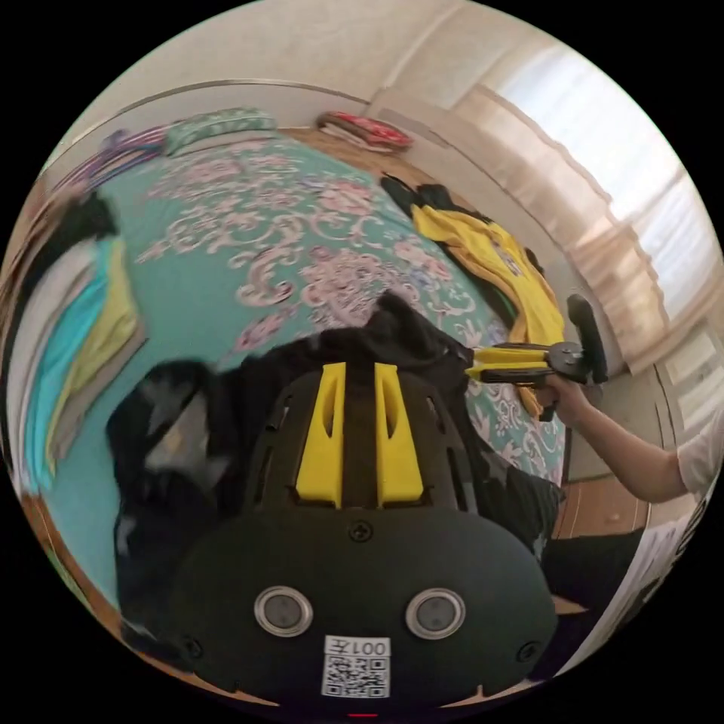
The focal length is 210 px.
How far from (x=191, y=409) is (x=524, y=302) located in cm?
68.9

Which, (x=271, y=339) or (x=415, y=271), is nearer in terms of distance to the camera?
(x=271, y=339)

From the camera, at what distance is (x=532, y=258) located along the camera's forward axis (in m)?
0.94

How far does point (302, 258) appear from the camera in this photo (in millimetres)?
320

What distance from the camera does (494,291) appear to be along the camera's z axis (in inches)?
18.97

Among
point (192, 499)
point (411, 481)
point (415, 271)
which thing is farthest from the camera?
point (415, 271)

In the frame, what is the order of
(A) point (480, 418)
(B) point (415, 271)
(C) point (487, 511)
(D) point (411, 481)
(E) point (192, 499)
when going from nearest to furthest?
(D) point (411, 481), (E) point (192, 499), (C) point (487, 511), (A) point (480, 418), (B) point (415, 271)

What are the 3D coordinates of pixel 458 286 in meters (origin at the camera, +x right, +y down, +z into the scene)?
(0.229, -0.194, 0.464)

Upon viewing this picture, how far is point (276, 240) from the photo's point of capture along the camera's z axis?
0.32 metres

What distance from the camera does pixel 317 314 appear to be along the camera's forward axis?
0.29 m

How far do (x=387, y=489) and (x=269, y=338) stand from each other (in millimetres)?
236

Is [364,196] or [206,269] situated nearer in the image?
[206,269]

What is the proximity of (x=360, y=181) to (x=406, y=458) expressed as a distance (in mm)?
833

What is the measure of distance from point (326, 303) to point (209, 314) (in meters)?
0.17

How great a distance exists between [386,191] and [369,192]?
0.337 feet

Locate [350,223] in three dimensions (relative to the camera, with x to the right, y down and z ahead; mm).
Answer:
(-31, -322, 415)

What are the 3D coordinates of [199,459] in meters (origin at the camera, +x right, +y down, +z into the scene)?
(-0.166, 0.093, 0.163)

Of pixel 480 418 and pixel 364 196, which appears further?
pixel 364 196

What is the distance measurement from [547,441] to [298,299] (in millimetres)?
583

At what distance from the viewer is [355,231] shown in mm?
406

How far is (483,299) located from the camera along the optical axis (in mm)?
497

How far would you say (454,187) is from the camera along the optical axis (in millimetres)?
1147

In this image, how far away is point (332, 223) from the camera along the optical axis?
39.2 cm
